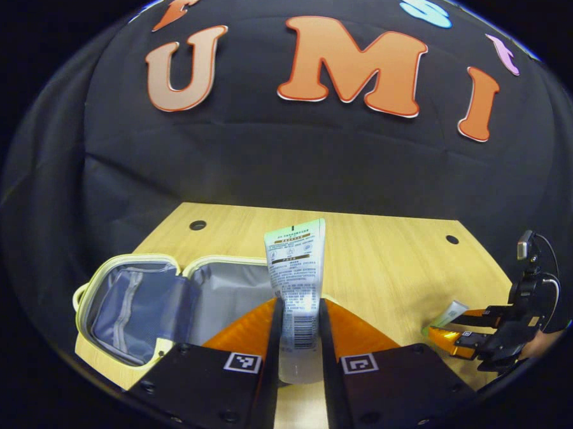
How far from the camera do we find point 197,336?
27.2cm

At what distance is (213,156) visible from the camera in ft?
1.919

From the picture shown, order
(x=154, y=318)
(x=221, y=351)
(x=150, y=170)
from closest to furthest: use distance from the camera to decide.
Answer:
(x=221, y=351) → (x=154, y=318) → (x=150, y=170)

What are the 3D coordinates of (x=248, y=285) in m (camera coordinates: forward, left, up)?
(0.394, 0.080, -0.165)

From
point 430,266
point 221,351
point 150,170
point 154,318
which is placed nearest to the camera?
point 221,351

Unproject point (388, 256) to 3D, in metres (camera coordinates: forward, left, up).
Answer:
(0.470, -0.263, -0.125)

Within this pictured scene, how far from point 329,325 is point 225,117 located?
0.581 m

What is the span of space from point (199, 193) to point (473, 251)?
986mm

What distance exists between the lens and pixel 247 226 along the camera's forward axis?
1.986 ft

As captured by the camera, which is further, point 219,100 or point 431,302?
point 219,100

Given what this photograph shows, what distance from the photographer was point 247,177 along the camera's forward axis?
62.4 centimetres

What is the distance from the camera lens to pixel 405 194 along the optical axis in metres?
0.567

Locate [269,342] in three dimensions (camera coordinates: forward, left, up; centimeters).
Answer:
(8.2, 1.0, -7.2)

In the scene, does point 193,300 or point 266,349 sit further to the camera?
point 193,300

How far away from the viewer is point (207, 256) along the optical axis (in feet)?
1.278

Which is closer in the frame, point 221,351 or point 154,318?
point 221,351

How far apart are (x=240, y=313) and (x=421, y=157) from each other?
63.3 cm

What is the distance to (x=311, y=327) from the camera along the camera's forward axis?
4.83 inches

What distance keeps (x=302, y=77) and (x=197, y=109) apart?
31.0 cm

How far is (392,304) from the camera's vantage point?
33.0cm

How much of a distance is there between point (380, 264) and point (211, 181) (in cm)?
58.6

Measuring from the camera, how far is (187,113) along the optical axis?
0.481m

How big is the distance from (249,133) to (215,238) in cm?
34.5
